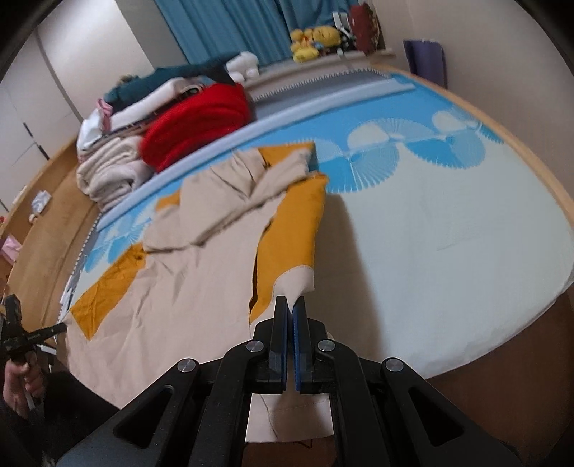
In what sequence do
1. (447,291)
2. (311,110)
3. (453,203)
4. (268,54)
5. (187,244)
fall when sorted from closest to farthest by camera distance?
(447,291) → (453,203) → (187,244) → (311,110) → (268,54)

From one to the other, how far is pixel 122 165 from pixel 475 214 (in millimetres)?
1446

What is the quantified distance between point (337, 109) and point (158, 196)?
0.838m

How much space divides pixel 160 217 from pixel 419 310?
70.4cm

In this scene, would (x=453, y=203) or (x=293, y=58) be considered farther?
(x=293, y=58)

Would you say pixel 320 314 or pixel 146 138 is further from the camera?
pixel 146 138

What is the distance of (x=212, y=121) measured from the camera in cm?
84.6

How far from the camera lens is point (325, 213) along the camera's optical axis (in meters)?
0.455

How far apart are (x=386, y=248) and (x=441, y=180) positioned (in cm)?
22.9

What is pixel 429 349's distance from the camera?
0.792 feet

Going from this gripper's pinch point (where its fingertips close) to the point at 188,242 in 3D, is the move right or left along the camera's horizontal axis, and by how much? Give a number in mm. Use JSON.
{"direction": "left", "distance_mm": 240}

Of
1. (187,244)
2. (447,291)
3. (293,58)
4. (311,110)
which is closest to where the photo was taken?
(447,291)

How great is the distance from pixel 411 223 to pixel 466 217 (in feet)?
0.403

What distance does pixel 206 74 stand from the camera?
2.757ft

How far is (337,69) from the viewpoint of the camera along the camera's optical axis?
106.5 cm

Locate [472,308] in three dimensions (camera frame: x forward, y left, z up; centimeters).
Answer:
(24.2, -28.2, -10.1)

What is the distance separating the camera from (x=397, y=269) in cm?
33.1

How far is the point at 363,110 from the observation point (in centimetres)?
68.9

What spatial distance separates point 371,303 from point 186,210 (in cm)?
48.9

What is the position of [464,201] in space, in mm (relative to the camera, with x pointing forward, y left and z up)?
(349, -365, 85)

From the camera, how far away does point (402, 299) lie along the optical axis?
0.301 metres

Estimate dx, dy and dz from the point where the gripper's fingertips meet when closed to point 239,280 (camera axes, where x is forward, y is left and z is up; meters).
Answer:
(0.259, 0.088, -0.031)

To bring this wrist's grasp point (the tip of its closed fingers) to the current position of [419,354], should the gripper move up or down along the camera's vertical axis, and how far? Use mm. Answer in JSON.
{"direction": "down", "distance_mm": 121}

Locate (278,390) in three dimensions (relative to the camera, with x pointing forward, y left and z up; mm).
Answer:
(67, 3, -53)

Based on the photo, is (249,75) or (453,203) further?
(249,75)

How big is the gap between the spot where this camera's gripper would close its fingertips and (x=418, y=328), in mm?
249

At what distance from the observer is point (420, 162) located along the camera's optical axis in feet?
1.473
